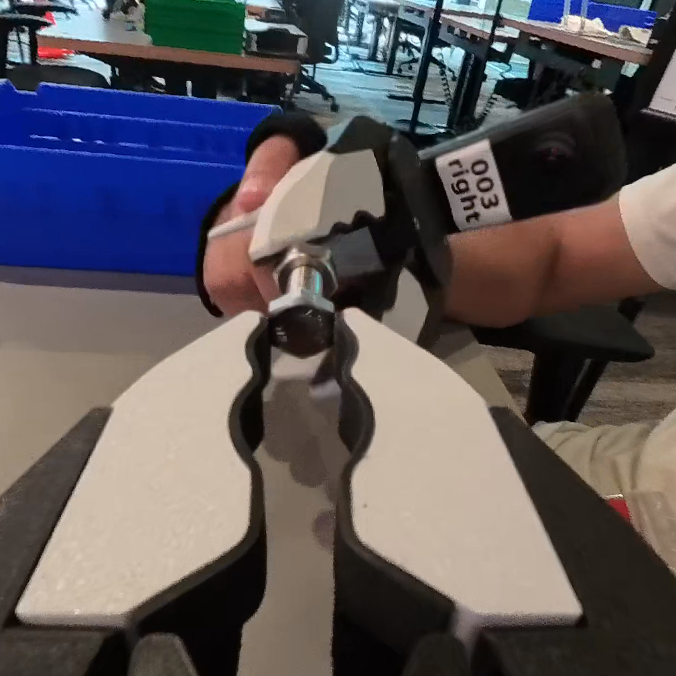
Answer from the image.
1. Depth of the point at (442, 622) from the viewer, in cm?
Maybe 6.4 centimetres.
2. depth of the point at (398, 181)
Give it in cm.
I'd estimate 23.4 centimetres.
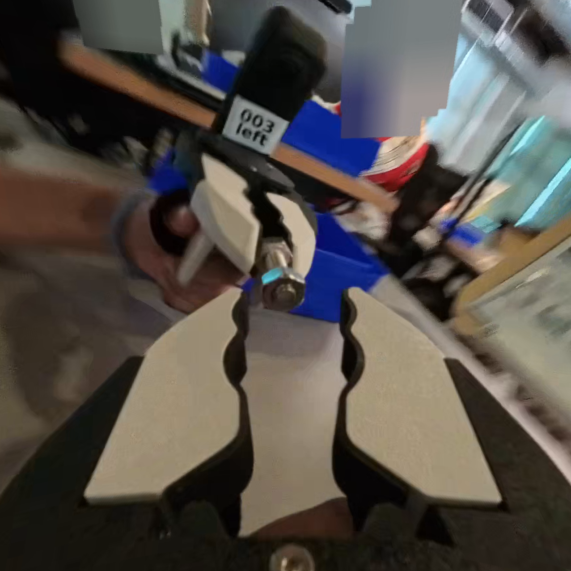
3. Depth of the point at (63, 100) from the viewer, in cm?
Maybe 187.1 centimetres.
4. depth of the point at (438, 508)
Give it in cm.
I'd estimate 5.7 centimetres.
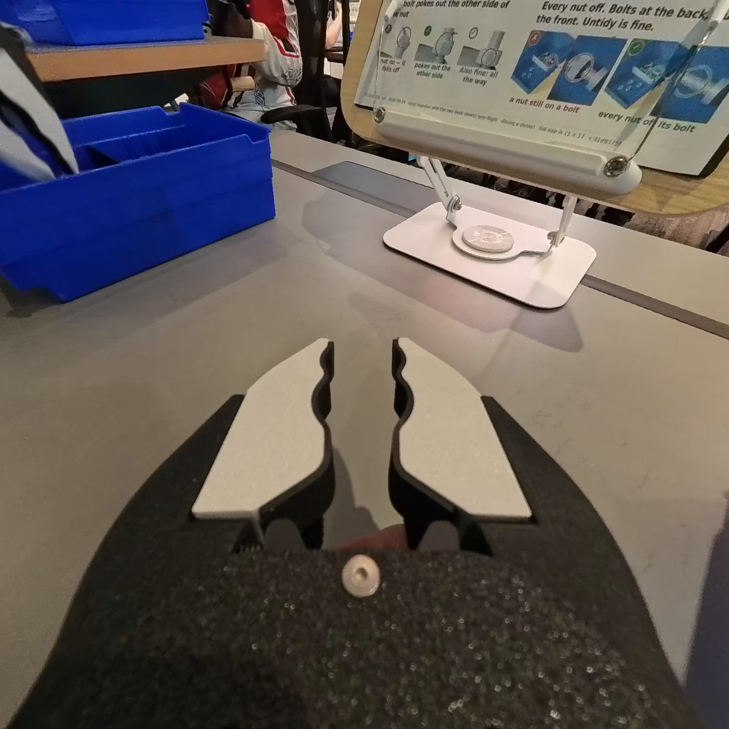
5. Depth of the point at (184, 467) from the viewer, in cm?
Maybe 7.1 centimetres.
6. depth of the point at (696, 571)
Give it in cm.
I'd estimate 16.4 centimetres.
